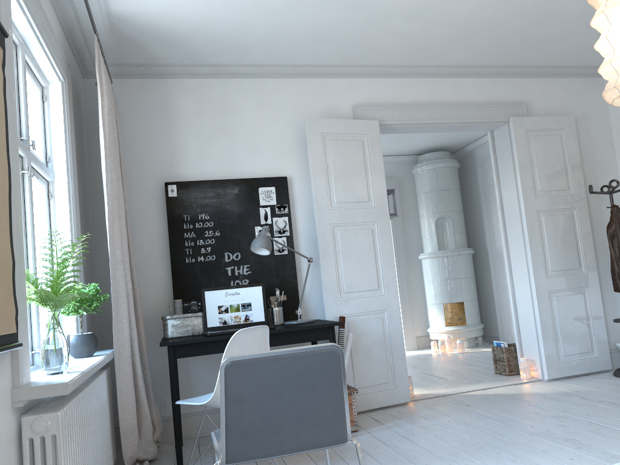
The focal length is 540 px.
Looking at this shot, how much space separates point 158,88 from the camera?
13.8 ft

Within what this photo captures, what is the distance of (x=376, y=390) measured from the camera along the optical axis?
13.8 feet

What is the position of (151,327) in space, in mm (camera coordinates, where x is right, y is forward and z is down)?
(-1179, 3981, 630)

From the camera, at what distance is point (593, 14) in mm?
4025

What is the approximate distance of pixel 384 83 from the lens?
466cm

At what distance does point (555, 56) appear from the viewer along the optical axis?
15.6 feet

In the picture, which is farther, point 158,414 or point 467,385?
point 467,385

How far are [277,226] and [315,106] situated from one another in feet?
3.54

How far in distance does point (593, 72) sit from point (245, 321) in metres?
4.06

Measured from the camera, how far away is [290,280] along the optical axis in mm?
4210

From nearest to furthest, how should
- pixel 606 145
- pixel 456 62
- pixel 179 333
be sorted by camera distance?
pixel 179 333, pixel 456 62, pixel 606 145

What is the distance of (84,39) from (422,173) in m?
5.04

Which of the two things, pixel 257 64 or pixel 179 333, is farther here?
pixel 257 64

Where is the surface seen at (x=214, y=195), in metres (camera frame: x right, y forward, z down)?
(-0.74, 4.15, -0.36)

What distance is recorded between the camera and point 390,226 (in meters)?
4.44

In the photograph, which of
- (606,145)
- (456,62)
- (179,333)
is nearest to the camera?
(179,333)

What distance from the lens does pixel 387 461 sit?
299 centimetres

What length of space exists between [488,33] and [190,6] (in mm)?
2286

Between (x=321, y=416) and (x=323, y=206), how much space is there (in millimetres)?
2535

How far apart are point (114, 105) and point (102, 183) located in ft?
1.96

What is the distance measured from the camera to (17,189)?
202cm

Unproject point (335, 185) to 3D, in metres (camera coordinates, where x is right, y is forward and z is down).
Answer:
(0.20, 4.29, -0.45)

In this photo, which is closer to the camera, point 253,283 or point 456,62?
point 253,283
